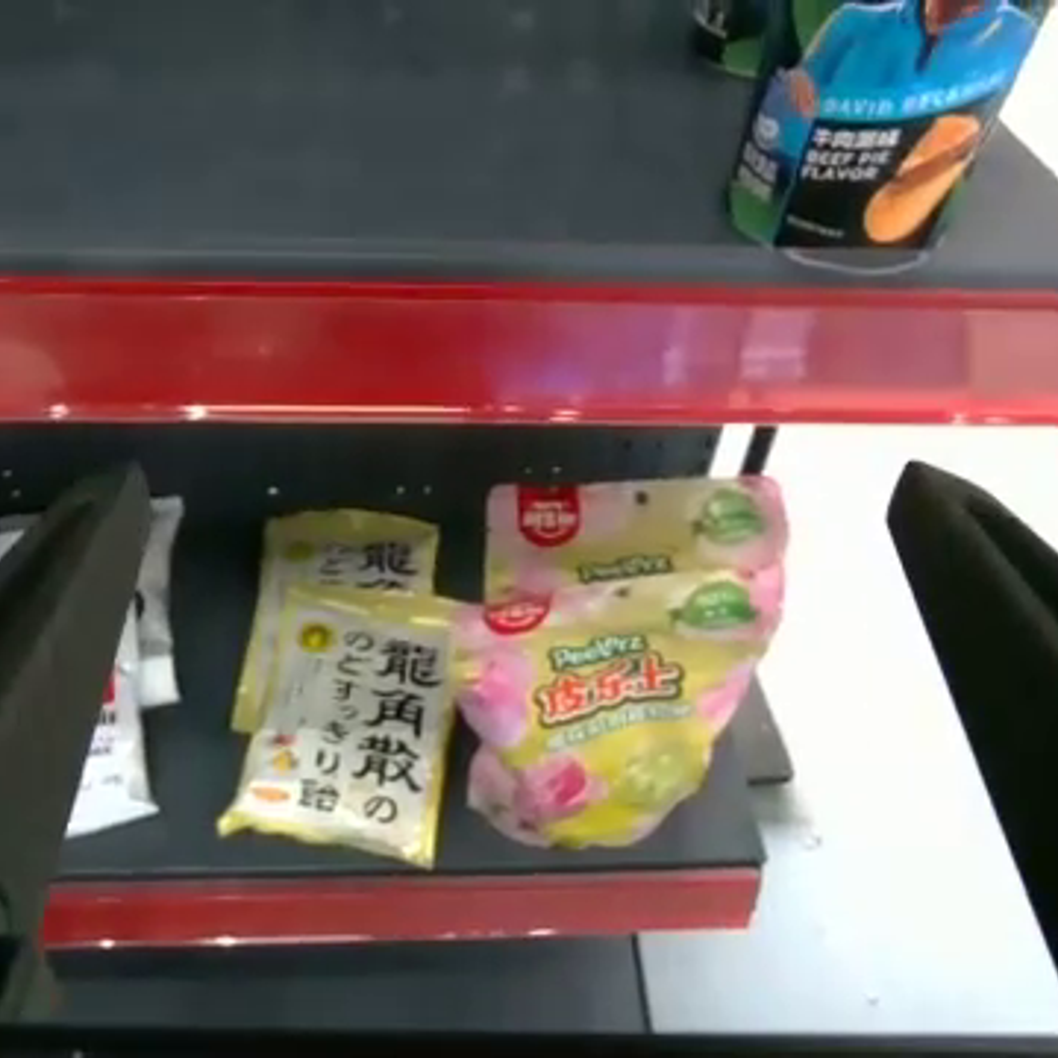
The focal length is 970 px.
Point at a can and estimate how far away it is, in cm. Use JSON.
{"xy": [891, 72], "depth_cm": 23.6}
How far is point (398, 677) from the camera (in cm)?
65.1
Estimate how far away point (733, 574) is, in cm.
48.3
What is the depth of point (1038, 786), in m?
0.094
